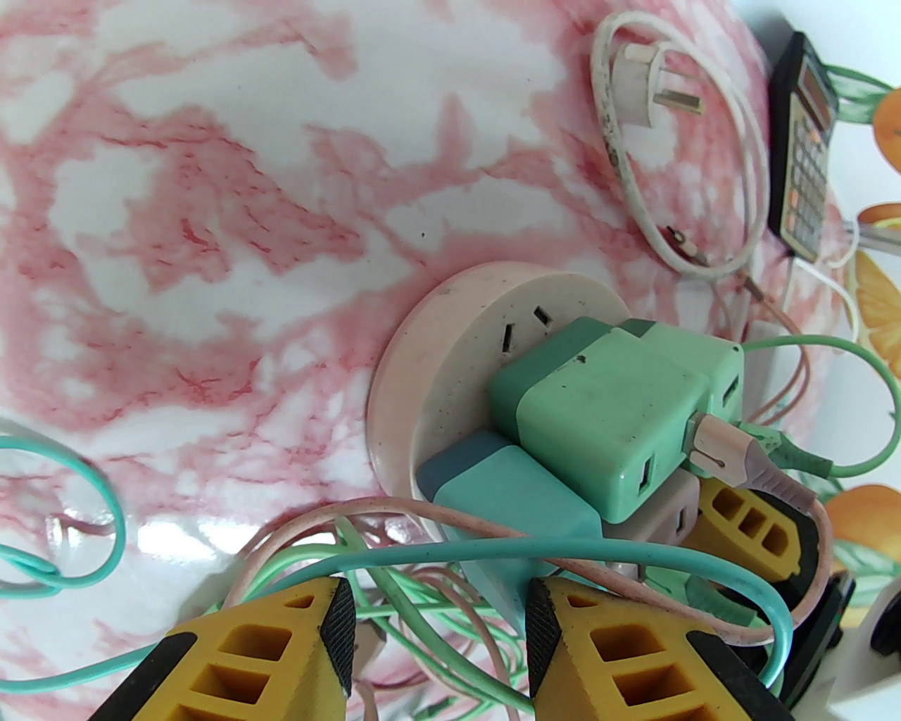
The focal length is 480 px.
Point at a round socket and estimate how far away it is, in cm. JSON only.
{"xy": [452, 331], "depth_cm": 12.0}
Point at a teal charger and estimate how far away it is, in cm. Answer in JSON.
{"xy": [505, 500], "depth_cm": 10.4}
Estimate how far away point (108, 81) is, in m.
0.08
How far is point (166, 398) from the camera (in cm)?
11.1
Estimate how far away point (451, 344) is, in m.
0.12
